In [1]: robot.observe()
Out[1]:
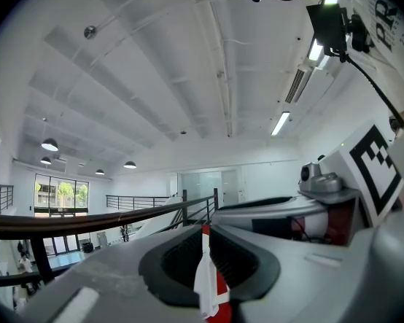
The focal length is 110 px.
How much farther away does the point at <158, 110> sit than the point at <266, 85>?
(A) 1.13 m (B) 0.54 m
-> (A)
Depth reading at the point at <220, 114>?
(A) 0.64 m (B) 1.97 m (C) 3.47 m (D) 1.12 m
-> (C)
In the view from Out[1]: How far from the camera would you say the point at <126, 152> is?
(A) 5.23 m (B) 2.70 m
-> (A)
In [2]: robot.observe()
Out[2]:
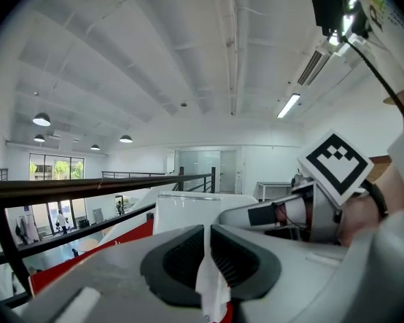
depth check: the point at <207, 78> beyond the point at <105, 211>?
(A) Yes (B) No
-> (B)
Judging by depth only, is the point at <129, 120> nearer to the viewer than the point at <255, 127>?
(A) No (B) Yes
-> (A)
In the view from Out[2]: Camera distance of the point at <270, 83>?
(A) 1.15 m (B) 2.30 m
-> (B)
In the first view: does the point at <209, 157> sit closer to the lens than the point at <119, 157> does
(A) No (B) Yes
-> (B)
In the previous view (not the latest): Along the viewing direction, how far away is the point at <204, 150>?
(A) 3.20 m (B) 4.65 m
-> (B)
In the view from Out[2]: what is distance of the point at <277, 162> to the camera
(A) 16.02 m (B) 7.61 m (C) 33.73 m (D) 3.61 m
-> (D)
